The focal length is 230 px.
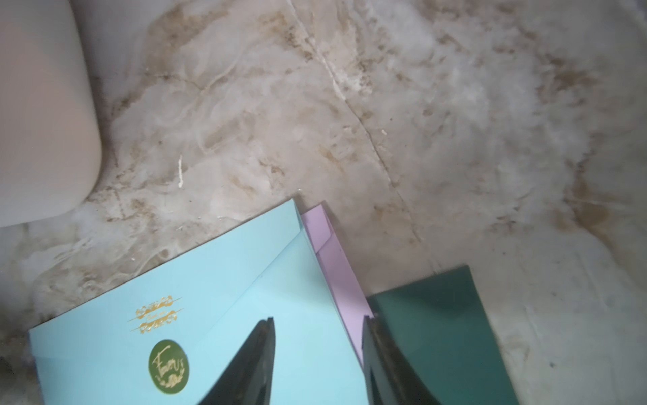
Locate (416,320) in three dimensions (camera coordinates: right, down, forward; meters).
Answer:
(0.053, 0.061, 0.123)

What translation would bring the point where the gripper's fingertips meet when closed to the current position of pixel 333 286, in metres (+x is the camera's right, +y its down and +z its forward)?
(0.008, -0.005, 0.034)

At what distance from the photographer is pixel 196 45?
0.417 feet

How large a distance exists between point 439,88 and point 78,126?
19.4 cm

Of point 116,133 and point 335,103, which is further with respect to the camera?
point 116,133

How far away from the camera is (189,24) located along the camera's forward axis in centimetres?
12.7

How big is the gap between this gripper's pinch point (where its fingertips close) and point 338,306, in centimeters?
3.7

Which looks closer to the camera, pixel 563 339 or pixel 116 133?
pixel 563 339

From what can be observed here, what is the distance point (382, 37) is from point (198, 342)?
0.197m

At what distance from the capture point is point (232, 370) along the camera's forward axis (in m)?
0.066

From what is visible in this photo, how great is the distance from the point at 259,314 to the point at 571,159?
0.587 feet

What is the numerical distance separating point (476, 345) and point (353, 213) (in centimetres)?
9.1

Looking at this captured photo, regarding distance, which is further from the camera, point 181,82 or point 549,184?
point 181,82

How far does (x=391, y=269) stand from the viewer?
0.124 m

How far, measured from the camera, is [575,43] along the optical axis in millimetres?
102

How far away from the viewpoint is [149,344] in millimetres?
152

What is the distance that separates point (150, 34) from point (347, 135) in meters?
0.126

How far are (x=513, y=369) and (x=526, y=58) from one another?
0.145m

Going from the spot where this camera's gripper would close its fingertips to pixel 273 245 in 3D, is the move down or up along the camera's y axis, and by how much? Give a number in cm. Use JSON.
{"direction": "up", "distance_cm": 2.6}

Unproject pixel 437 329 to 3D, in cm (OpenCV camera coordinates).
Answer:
(6.4, 6.5, 12.2)

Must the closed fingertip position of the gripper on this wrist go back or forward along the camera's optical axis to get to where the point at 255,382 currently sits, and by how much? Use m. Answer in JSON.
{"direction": "back", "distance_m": 0.021}

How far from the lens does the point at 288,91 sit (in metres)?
0.123

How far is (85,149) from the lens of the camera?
0.427 feet

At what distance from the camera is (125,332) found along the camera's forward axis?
154mm

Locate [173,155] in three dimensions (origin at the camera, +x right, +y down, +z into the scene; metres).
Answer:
(-0.087, -0.025, 0.136)
